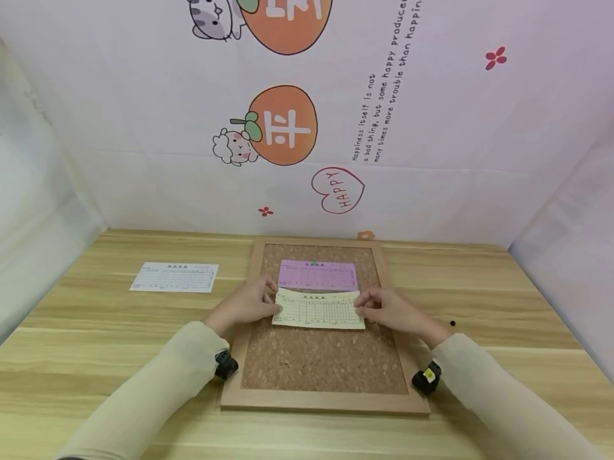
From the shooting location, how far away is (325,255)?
696mm

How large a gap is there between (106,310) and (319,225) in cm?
47.4

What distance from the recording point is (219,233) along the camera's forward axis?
75.7cm

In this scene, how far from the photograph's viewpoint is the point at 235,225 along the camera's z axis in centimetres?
73.4

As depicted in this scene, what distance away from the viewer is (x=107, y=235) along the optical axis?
28.98 inches

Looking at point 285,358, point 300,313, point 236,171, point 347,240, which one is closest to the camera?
point 285,358

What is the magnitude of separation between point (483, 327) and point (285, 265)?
0.402 metres

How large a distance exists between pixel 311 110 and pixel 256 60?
0.118m

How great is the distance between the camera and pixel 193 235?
75.6 cm

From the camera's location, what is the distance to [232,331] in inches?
20.71

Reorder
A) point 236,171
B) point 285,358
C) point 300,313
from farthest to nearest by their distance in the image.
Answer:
point 236,171, point 300,313, point 285,358

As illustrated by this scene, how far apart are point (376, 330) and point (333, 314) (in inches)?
3.12

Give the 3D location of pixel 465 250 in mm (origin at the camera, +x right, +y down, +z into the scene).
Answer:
(389, 56, 763)

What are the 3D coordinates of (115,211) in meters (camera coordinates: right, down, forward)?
(-0.456, -0.050, 0.712)

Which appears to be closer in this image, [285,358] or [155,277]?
[285,358]

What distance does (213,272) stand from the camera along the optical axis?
64.9 cm

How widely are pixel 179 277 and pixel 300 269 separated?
0.839 feet

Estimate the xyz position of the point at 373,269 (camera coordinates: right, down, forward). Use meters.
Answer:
(0.144, 0.096, 0.668)

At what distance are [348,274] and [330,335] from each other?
16.6 cm

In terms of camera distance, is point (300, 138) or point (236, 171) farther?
point (236, 171)

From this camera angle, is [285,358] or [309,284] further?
[309,284]

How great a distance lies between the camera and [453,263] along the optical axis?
711 mm

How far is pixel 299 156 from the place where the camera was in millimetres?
580
